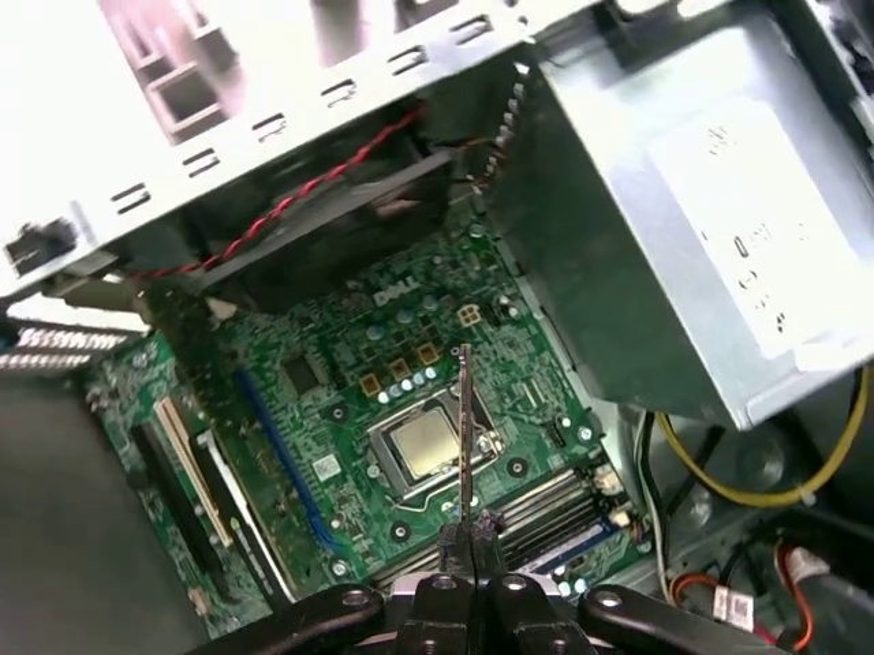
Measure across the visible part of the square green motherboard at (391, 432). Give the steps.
True size ≈ 24.9 cm
Endpoints: (142, 502), (569, 383)
Apparent size = √((569 - 142)² + (502 - 383)²) = 443 px
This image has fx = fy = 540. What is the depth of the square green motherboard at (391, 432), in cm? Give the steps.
Depth = focal length · true size / apparent size = 540 · 24.9 / 443 = 30.4 cm
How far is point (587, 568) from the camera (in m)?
0.304
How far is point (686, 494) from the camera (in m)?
0.317
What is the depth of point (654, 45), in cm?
17.1
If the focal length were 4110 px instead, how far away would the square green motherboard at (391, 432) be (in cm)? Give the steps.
Depth = focal length · true size / apparent size = 4110 · 24.9 / 443 = 231.0 cm
